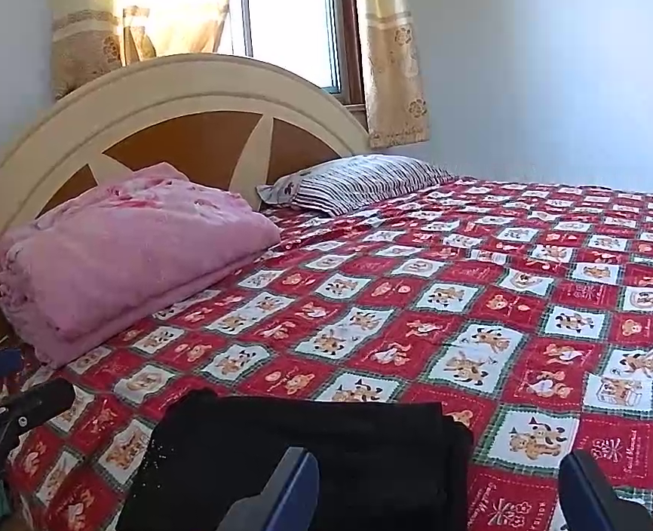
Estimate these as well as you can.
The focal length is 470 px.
the depth at the pants @ (381, 483)?
1) 16cm
2) 67cm
3) 136cm
4) 33cm
4) 33cm
Tell me the distance between the camera and the point at (480, 307).
1) 62cm
2) 130cm
1) 62cm
how far past the point at (136, 291) is the point at (449, 207), depth-wise
1) 97cm
2) 45cm
3) 205cm
2) 45cm
Estimate the distance from the camera to the point at (467, 24).
1) 218cm
2) 134cm
1) 218cm
From where the camera sits, does the point at (63, 403) lie nearer than the point at (338, 193)?
1) No
2) Yes
2) Yes
Along the viewing direction, how far away is the point at (427, 65)?
1) 518cm
2) 2436cm
3) 239cm
4) 1123cm
3) 239cm
How far is the point at (63, 403) from the point at (427, 65)?
1) 257cm
2) 491cm
3) 134cm
4) 70cm
1) 257cm
